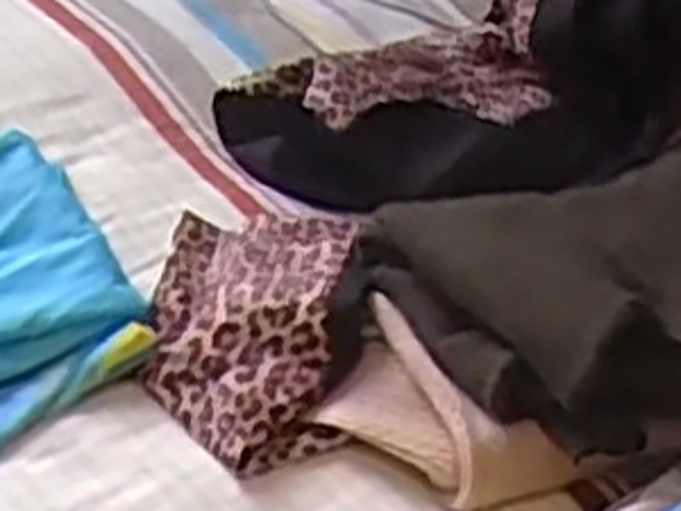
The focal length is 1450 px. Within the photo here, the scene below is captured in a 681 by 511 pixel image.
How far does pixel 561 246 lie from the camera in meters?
0.73

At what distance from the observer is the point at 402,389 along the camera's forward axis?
2.323ft

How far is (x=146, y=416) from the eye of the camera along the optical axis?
2.393 feet

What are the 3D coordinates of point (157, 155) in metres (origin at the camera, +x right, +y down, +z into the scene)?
(-0.109, -0.061, 0.887)

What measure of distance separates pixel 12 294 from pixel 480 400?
24.4 cm

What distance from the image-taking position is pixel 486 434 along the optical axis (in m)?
0.68

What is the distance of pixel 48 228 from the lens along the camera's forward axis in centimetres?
78.5

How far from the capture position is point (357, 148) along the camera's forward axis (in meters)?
0.85

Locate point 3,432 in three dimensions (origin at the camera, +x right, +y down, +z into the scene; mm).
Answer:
(-158, 83, 711)

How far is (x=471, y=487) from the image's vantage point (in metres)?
0.68

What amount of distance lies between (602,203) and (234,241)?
0.667 feet

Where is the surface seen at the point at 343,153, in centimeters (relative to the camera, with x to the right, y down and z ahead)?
(0.3, -6.0, 85.5)

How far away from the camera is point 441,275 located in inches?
28.21

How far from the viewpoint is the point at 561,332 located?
649 mm
